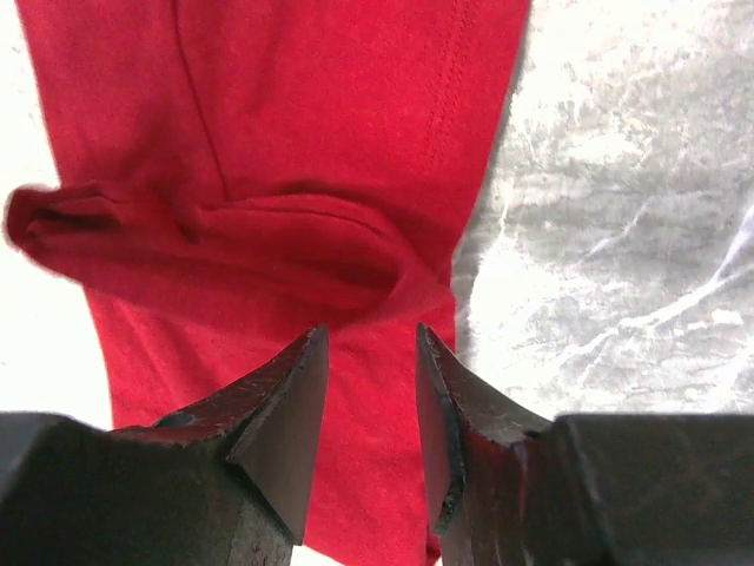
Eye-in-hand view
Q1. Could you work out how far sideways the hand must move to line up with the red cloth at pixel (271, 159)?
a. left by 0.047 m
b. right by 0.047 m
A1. a. left by 0.047 m

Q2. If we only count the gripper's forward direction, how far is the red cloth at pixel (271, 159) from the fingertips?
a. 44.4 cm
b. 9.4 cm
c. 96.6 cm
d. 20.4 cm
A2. b. 9.4 cm

